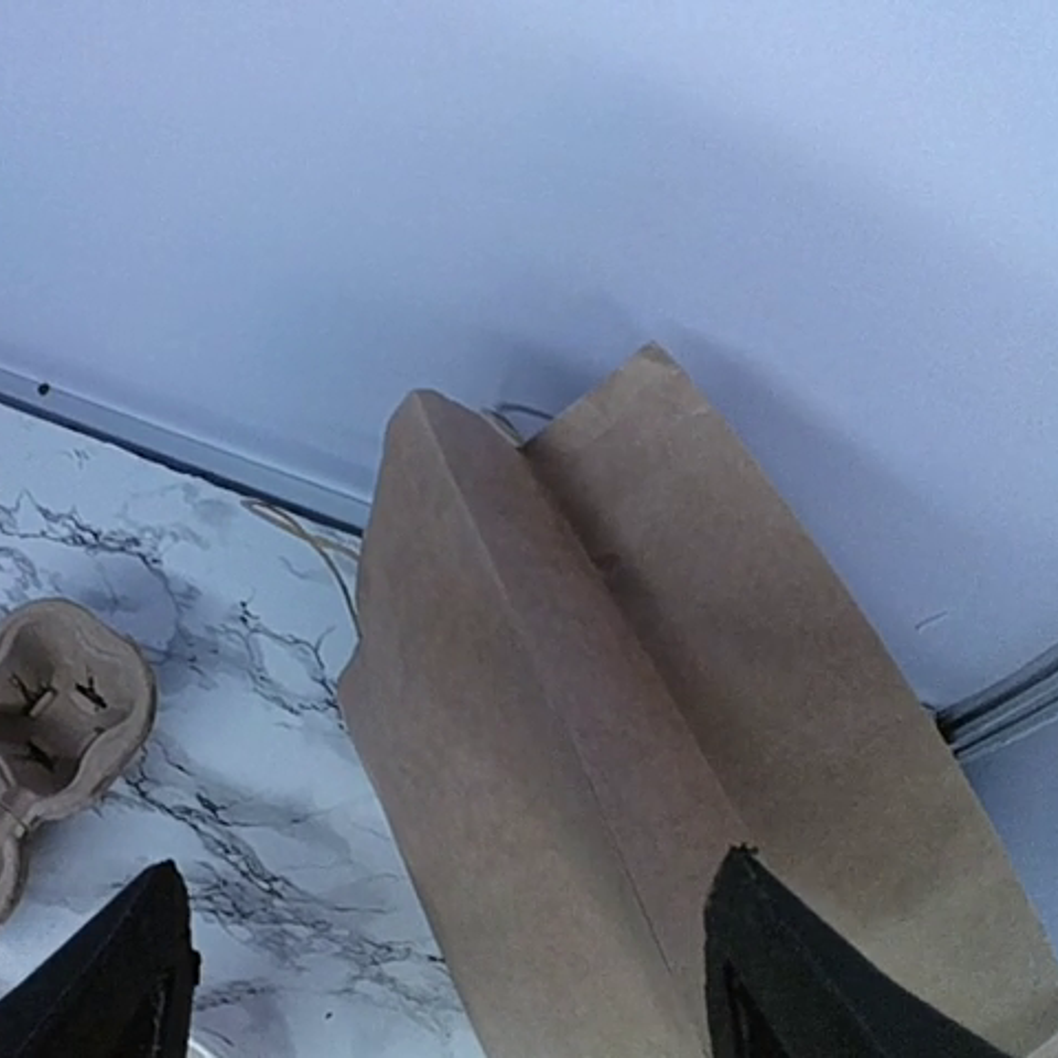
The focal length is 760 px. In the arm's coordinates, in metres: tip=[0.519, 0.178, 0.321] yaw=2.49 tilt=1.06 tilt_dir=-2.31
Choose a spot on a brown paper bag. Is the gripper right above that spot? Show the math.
Brown paper bag: pixel (616, 677)
Going straight down, the gripper lands at: (353, 957)
Gap right in the image ~ 0.051 m
Gap up in the image ~ 0.062 m
Image right, in the arm's axes = (cos(yaw), sin(yaw)) = (cos(2.49), sin(2.49)) = (-0.795, 0.606)
Image up, in the arm's axes = (-sin(yaw), cos(yaw)) = (-0.606, -0.795)
Move = gap right * image right + gap up * image up = 0.051 * (-0.795, 0.606) + 0.062 * (-0.606, -0.795) = (-0.078, -0.018) m
Target = tip + move = (0.519, 0.178) + (-0.078, -0.018) = (0.441, 0.160) m
Distance to move = sqrt((-0.078)**2 + (-0.018)**2) = 0.080 m
Lined up (within 0.02 m)? 0.080 >= 0.02, so no
